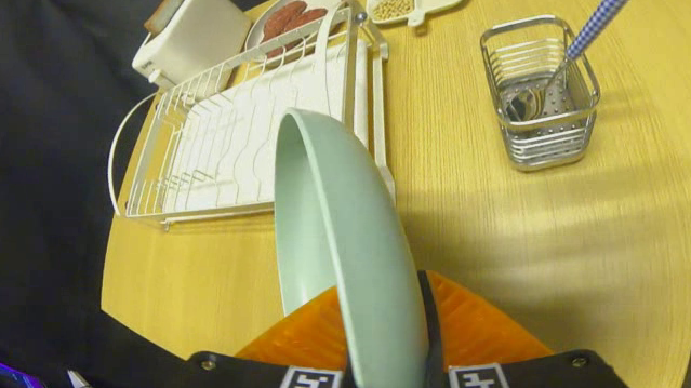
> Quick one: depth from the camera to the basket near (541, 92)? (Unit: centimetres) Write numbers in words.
twenty-seven centimetres
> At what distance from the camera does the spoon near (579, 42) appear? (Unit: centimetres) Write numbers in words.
eighteen centimetres
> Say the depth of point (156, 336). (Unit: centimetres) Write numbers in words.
forty-six centimetres
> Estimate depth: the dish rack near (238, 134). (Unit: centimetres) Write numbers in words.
forty-nine centimetres
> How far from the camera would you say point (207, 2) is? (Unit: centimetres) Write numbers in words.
fifty-three centimetres
